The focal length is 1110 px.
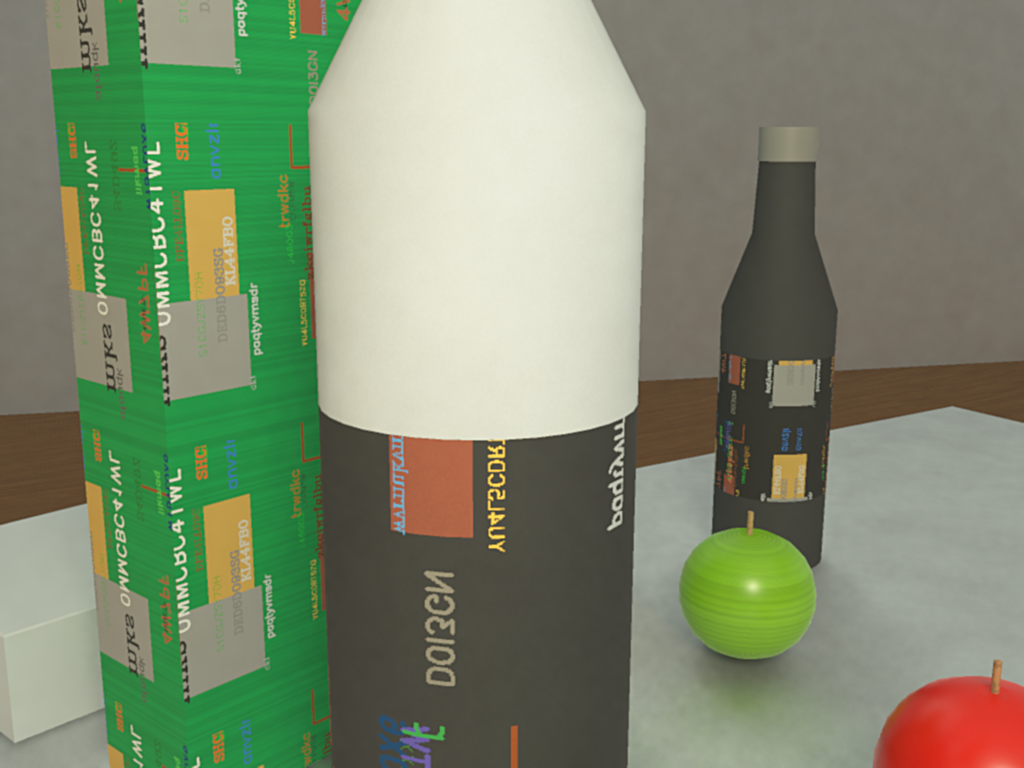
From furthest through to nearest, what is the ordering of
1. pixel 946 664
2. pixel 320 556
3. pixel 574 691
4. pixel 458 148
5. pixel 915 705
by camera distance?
pixel 946 664 > pixel 320 556 > pixel 915 705 > pixel 574 691 > pixel 458 148

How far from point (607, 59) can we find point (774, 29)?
3966 mm

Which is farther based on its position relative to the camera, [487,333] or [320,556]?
[320,556]

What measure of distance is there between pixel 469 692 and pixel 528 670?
1.6 cm

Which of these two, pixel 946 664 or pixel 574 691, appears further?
pixel 946 664

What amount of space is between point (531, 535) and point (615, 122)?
102 mm

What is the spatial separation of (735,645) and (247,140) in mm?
288

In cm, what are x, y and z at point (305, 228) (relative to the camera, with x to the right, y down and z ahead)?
(-6.9, -5.2, 37.1)

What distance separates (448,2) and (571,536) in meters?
0.132

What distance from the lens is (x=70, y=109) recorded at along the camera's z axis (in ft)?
1.146

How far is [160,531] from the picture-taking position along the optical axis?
0.355 metres

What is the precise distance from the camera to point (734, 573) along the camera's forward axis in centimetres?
47.2

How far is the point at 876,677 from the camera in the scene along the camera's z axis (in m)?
0.477

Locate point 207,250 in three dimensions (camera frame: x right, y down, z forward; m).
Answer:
(-0.094, -0.041, 0.344)

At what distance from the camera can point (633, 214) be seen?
281 mm

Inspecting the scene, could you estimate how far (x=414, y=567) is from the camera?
27.7 cm

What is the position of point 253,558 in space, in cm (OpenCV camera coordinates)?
(-8.7, 5.9, 37.5)

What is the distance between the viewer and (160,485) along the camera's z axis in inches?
13.78

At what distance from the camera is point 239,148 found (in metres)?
0.347

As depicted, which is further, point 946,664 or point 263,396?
point 946,664

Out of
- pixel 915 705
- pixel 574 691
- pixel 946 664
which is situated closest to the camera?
pixel 574 691

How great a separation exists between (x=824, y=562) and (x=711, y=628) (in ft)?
0.506

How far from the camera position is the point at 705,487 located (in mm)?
735
